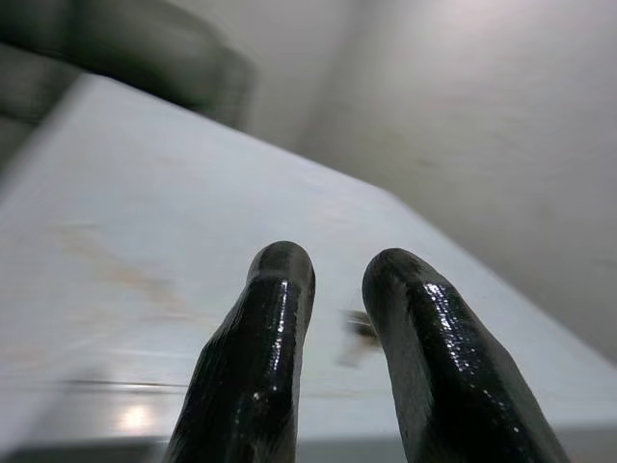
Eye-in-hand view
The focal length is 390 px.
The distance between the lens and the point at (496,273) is 91 centimetres.
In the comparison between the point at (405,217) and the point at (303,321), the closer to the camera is the point at (303,321).
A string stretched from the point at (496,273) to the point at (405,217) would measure 27 centimetres.
